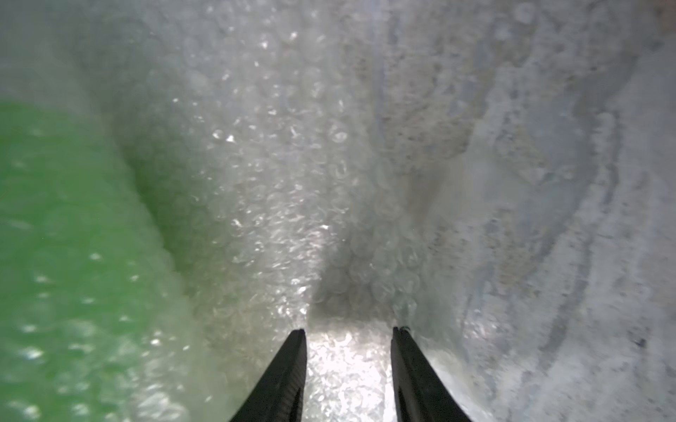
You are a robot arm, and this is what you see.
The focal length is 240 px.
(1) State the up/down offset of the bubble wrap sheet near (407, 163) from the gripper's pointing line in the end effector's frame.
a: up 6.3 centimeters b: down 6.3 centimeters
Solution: a: up 6.3 centimeters
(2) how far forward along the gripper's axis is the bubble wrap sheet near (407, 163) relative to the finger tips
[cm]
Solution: 2.3 centimeters
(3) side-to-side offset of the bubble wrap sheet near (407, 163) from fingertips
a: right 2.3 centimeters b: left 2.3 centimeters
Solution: a: right 2.3 centimeters
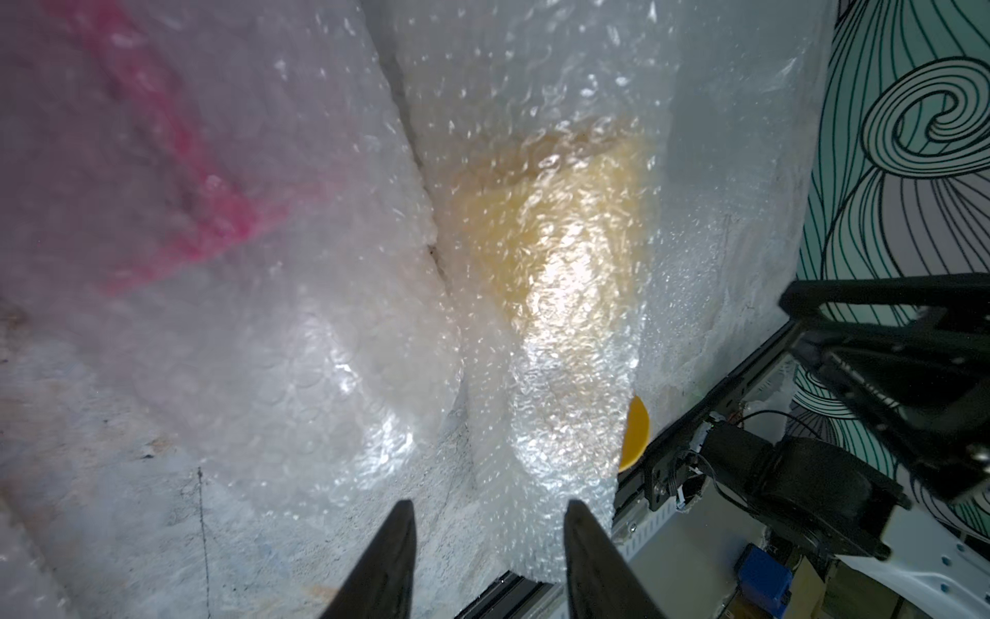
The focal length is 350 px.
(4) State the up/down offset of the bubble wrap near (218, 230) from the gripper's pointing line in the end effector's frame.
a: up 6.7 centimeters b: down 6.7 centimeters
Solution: a: up 6.7 centimeters
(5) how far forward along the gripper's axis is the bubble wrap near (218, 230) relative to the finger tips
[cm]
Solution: 1.9 centimeters
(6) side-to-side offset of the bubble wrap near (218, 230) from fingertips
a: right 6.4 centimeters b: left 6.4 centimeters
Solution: b: left 6.4 centimeters
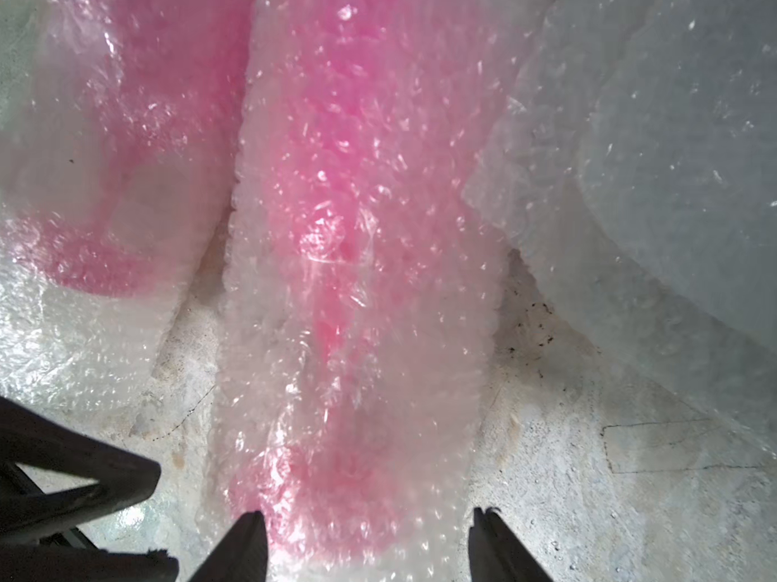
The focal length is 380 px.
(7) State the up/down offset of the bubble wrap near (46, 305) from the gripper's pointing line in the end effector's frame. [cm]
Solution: up 1.4 centimeters
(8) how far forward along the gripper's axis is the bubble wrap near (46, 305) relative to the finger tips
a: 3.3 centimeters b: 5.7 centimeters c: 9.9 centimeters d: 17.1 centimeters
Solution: c: 9.9 centimeters
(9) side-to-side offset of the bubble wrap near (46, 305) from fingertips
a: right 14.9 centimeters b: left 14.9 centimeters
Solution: b: left 14.9 centimeters
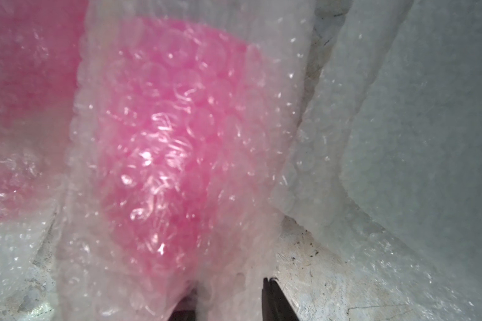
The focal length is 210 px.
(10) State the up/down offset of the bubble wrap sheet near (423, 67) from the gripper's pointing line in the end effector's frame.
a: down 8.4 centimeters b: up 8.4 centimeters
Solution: b: up 8.4 centimeters
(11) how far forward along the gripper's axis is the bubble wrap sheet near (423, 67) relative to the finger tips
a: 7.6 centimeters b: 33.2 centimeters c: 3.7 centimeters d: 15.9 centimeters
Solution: a: 7.6 centimeters
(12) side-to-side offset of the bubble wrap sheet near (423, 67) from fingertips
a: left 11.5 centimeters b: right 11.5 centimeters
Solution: b: right 11.5 centimeters
